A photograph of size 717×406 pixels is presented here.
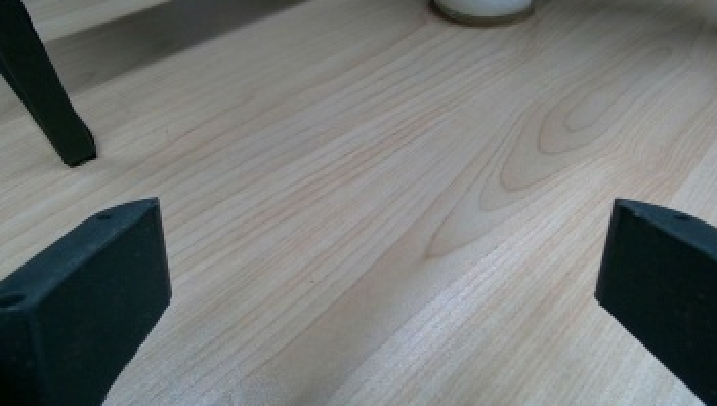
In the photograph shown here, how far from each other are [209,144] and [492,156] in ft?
0.387

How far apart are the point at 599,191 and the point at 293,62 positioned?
0.157 meters

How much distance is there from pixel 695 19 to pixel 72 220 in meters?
0.339

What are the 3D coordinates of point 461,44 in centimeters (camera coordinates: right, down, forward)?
(5.7, -8.8, 24.7)

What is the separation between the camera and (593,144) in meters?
0.187

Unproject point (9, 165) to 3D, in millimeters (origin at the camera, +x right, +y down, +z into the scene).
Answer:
(-148, -16, 179)

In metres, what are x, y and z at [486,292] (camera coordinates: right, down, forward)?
(0.039, 0.027, 0.138)

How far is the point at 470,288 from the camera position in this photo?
0.139 metres

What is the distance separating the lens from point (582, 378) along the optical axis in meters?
0.121

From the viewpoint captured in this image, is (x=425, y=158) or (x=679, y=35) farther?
(x=679, y=35)

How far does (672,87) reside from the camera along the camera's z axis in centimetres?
21.6

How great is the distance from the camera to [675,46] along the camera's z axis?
243mm

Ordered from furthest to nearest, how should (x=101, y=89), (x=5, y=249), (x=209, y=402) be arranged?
1. (x=101, y=89)
2. (x=5, y=249)
3. (x=209, y=402)

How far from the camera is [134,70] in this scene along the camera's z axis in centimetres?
23.2

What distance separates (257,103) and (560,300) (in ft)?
0.496

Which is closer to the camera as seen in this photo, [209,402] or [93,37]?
[209,402]

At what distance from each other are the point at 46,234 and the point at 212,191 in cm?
6.0

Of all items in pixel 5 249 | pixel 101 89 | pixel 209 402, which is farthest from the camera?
pixel 101 89

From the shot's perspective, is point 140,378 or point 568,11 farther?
point 568,11

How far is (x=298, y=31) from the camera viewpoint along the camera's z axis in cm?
26.0

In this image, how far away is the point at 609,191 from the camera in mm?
168

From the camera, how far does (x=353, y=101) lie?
0.686ft

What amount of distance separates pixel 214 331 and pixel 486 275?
85 mm
